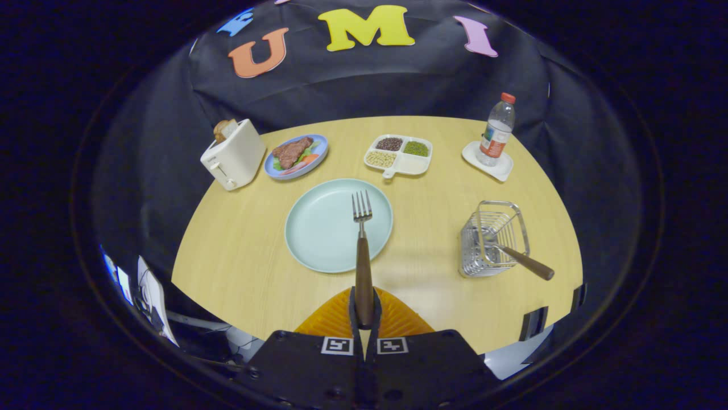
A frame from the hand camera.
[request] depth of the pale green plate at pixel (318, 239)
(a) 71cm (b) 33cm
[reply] b
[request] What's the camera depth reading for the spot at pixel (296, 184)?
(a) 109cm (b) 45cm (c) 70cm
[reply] b
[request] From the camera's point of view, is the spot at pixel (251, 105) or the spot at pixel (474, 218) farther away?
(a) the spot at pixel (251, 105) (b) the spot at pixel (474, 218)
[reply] a
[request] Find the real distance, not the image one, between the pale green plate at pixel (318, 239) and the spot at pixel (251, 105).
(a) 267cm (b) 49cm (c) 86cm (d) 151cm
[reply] c
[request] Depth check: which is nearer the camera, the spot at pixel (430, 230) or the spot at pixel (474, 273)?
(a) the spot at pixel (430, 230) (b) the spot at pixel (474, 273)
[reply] b
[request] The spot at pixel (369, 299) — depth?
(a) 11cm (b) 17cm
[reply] a
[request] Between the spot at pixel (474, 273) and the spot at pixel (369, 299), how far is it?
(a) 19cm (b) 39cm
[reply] a
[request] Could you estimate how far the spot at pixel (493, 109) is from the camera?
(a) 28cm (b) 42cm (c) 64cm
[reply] a
